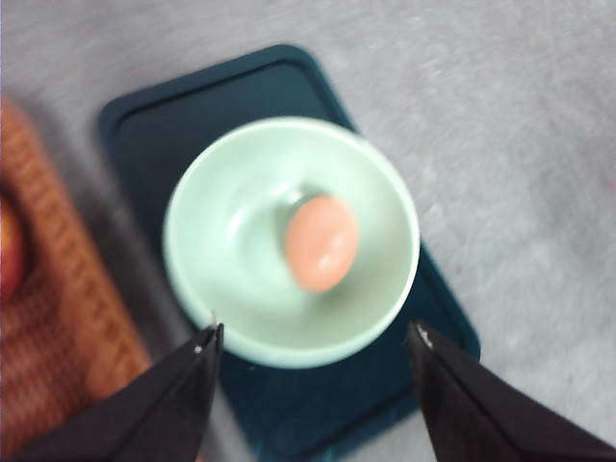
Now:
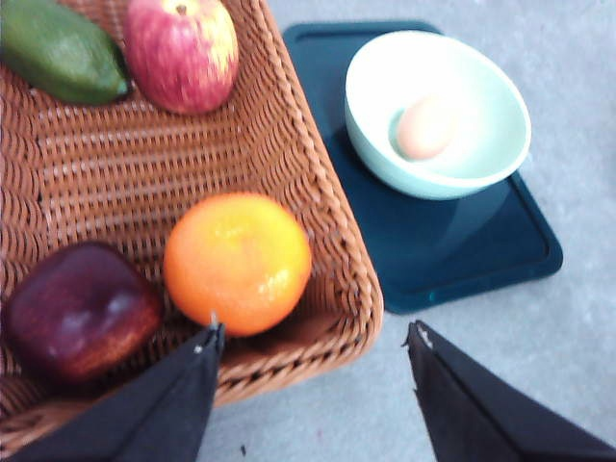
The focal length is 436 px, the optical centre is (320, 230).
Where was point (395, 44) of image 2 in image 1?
[228, 147]
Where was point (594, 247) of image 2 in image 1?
[519, 316]
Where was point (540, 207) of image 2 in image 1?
[454, 280]
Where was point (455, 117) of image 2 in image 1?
[333, 206]
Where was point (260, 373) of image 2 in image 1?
out of view
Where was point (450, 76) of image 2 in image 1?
[317, 156]
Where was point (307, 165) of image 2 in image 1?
hidden
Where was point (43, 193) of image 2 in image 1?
out of view
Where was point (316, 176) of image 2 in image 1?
hidden
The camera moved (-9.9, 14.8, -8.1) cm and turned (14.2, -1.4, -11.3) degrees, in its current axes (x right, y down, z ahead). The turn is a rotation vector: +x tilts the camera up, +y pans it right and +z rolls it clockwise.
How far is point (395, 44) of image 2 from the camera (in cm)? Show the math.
In image 1: (228, 147)
Lens distortion: small
Corrected for the turn = (228, 147) rotated by (-14.2, 1.4, 11.3) degrees = (248, 241)
Parallax in y = 241 − 44 = 197 px
Pixels from centre = 241 − 230 = 11 px
Depth = (focal length × move down − pixels from centre × move ahead) / parallax = (436 × 14.8 − 11 × (-8.1)) / 197 = (6452.8 − (-89.1)) / 197 = 6541.9 / 197 = 33.2 cm
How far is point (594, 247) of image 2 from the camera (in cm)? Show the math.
In image 1: (519, 316)
Lens distortion: small
Corrected for the turn = (519, 316) rotated by (-14.2, 1.4, 11.3) degrees = (518, 482)
Parallax in y = 482 − 247 = 235 px
Pixels from centre = 482 − 230 = 252 px
Depth = (focal length × move down − pixels from centre × move ahead) / parallax = (436 × 14.8 − 252 × (-8.1)) / 235 = (6452.8 − (-2041.2)) / 235 = 8494 / 235 = 36.1 cm
